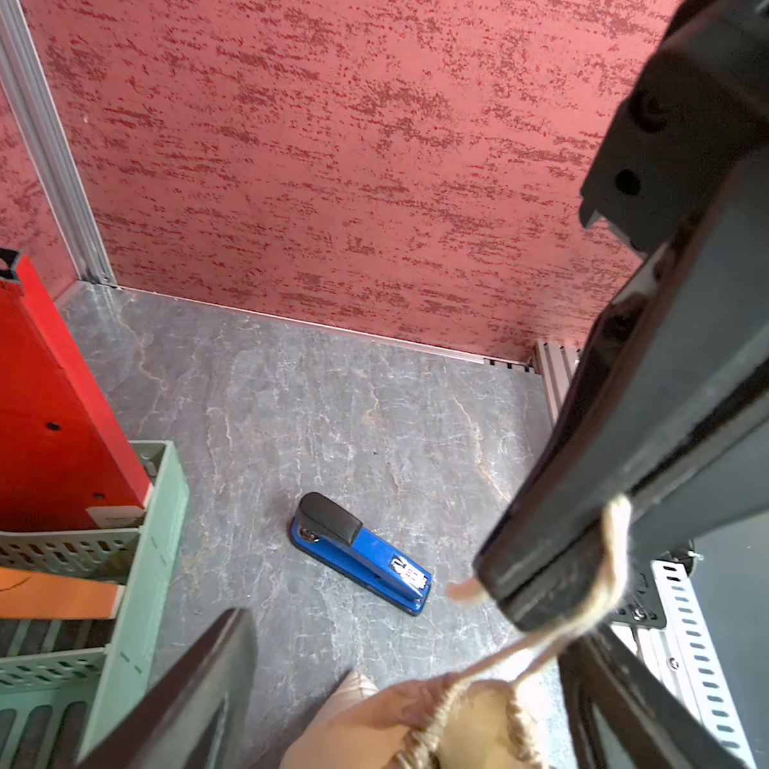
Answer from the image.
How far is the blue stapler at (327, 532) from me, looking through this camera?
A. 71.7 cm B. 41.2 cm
B

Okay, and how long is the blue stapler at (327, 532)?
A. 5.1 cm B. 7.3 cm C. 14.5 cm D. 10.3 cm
C

